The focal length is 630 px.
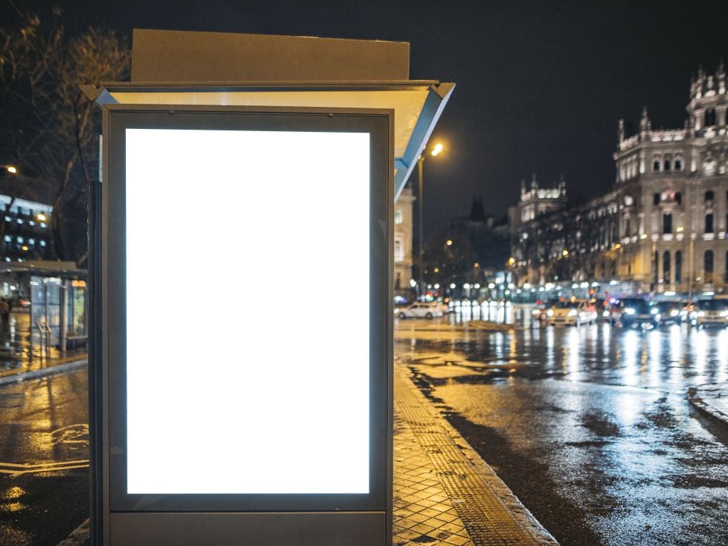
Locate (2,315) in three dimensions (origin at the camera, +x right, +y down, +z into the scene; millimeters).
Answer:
(-14376, 1674, 25284)

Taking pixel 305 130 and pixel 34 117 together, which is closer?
pixel 305 130

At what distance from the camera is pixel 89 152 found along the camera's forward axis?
24.2m

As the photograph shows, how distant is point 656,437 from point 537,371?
7.52 metres

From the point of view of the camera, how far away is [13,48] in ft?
69.6

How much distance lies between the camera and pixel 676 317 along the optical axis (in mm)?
43663

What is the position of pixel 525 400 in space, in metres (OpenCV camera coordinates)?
(3.00, 2.38, 11.74)

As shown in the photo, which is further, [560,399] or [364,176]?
[560,399]

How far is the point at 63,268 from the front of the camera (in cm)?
1934

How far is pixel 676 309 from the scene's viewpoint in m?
43.7

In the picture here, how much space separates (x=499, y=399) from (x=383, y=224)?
9236mm

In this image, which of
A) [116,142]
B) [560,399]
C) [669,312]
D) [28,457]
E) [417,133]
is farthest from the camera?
[669,312]

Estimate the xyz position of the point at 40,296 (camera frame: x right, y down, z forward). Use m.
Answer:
(-10.16, 0.75, 19.96)

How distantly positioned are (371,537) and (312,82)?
2550 millimetres

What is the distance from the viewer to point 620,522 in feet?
17.9

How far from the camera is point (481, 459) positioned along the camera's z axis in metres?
7.24

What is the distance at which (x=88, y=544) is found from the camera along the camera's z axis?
477 centimetres

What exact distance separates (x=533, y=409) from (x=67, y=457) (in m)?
7.28

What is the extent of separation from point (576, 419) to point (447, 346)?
14.0m

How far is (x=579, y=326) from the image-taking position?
132 feet

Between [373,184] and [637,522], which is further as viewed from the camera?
[637,522]

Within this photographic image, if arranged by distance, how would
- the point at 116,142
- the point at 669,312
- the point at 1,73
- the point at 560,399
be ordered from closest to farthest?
the point at 116,142 < the point at 560,399 < the point at 1,73 < the point at 669,312

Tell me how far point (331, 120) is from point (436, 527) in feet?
11.0
